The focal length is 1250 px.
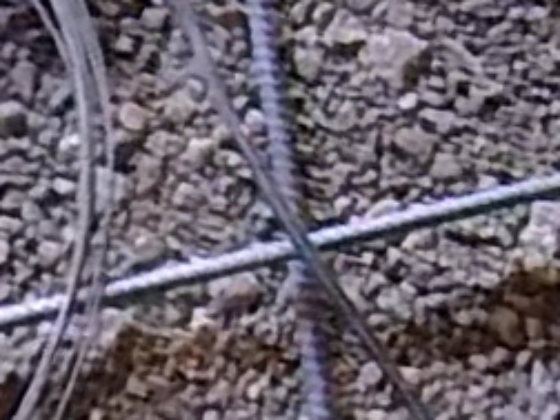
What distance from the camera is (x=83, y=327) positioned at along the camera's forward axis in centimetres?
57.3

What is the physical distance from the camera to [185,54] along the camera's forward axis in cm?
59.1

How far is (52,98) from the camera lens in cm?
59.0

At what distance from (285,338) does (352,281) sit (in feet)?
0.131

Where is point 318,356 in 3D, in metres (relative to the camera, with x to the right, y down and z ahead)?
(0.017, 0.065, 0.561)

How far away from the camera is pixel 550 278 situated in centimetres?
55.9

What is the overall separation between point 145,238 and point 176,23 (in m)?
0.103

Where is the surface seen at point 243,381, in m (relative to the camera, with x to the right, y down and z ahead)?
(-0.016, 0.077, 0.567)

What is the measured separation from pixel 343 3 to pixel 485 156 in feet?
0.325

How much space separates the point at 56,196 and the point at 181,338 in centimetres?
8.8

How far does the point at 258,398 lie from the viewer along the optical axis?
0.566 meters

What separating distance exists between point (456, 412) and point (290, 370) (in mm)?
78

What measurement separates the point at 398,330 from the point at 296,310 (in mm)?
48

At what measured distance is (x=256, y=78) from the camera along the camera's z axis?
0.583m

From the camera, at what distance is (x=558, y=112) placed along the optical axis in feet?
1.905

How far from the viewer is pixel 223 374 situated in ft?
1.862

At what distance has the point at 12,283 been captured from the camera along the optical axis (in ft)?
1.907

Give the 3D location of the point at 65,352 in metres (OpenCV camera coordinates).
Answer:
(-0.096, 0.064, 0.574)
